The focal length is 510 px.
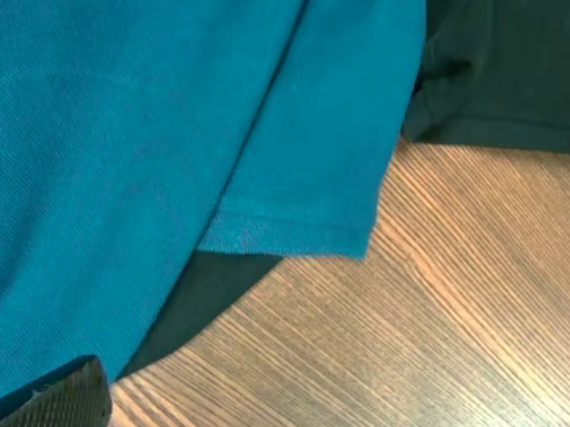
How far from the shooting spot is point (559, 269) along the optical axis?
0.28 m

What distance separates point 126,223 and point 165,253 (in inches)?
0.76

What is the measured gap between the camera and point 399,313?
0.26 m

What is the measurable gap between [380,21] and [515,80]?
8.8cm

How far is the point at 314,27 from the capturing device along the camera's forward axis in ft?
0.73

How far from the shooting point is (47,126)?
0.20 meters

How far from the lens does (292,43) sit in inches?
8.79

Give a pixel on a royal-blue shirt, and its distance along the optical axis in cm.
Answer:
(76, 105), 20.0 cm

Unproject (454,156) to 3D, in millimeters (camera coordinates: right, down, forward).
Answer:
(90, -30, 261)

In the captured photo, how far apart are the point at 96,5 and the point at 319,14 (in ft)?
0.29

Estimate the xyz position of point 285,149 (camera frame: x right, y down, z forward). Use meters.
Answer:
(0.001, -0.028, 0.224)

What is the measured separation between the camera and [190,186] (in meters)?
0.22

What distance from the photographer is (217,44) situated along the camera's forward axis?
21.0 cm

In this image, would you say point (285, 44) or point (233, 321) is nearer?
point (285, 44)

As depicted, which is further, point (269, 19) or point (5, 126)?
point (269, 19)

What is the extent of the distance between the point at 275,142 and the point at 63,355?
12.0 centimetres

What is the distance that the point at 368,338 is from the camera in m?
0.26

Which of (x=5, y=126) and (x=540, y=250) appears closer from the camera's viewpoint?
(x=5, y=126)
